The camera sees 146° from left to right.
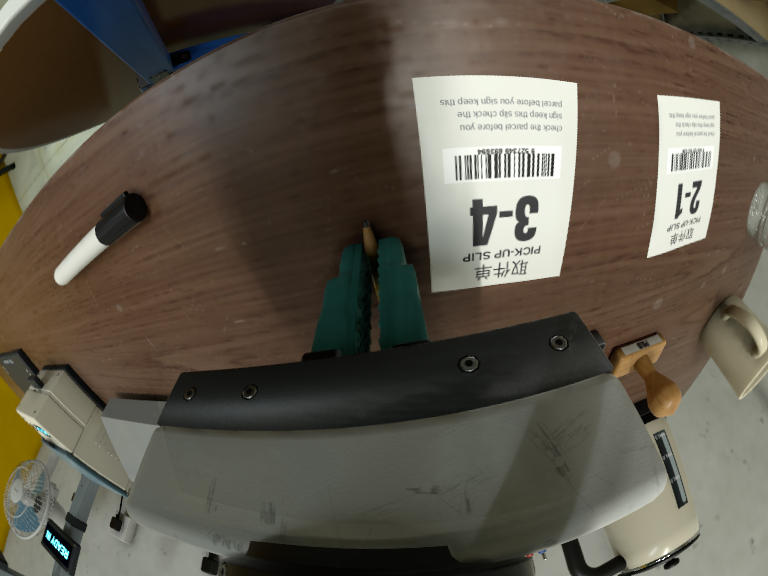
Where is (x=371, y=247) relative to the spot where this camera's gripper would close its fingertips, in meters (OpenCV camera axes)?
(-0.001, -0.004, -0.011)

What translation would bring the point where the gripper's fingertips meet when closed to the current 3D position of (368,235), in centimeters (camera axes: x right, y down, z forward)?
(-0.3, -0.9, -1.3)

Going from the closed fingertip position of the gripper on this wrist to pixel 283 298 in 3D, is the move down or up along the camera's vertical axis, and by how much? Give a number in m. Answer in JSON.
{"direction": "down", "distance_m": 0.021}

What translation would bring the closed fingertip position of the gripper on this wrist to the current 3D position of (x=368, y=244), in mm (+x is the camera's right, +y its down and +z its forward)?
(-3, -5, -11)

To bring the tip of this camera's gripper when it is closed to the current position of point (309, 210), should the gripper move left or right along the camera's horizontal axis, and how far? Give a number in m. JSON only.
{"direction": "left", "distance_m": 0.031}

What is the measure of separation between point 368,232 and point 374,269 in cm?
2.0

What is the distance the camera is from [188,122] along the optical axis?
0.107 meters

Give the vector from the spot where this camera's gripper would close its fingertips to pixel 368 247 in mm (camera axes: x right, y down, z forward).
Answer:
(-3, -4, -11)

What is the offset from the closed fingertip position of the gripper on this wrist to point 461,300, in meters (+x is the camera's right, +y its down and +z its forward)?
(0.049, 0.023, 0.018)

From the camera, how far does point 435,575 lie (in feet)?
0.083

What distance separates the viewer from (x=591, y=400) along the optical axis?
43 millimetres

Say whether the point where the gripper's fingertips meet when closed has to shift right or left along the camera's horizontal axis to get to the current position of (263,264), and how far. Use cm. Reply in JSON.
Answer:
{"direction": "left", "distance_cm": 6.1}

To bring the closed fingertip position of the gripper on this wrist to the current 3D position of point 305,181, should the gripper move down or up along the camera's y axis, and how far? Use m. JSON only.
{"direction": "up", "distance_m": 0.033}

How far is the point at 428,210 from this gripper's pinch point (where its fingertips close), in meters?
0.036

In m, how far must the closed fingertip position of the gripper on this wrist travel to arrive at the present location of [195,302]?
0.121

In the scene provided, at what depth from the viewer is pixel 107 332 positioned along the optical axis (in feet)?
0.613

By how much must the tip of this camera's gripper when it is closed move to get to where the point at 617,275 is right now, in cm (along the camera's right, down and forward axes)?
(16.3, 0.7, 1.0)

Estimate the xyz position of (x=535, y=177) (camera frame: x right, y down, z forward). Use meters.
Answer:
(0.073, -0.054, 0.127)
